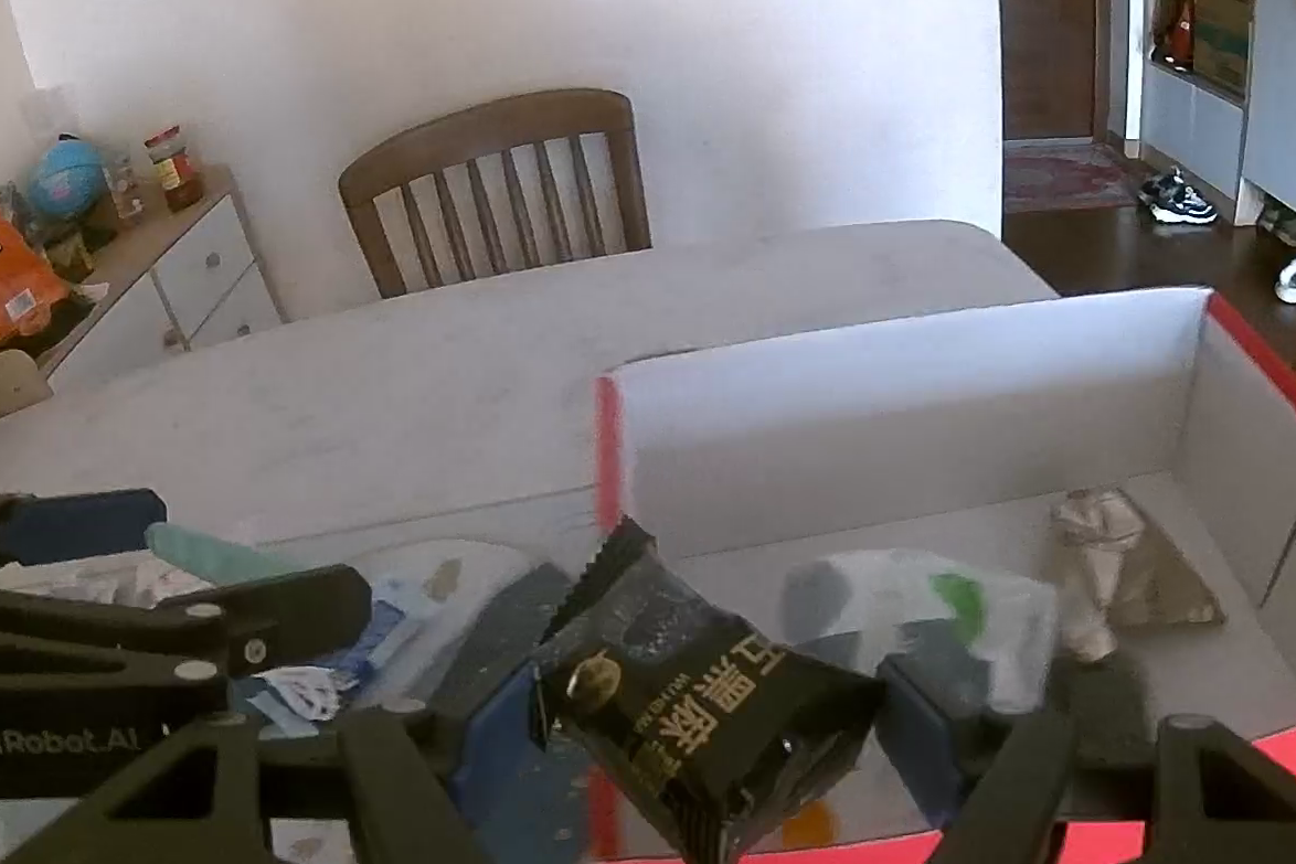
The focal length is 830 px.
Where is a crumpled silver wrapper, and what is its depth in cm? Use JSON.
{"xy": [1115, 562], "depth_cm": 28.3}
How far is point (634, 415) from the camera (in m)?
0.333
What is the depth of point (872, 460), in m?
0.360
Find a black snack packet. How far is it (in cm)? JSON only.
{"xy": [697, 705], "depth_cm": 12.2}
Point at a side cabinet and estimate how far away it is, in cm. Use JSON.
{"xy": [168, 275], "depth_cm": 95.8}
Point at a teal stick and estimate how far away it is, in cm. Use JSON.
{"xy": [212, 553], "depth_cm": 17.7}
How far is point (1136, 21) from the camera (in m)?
2.270
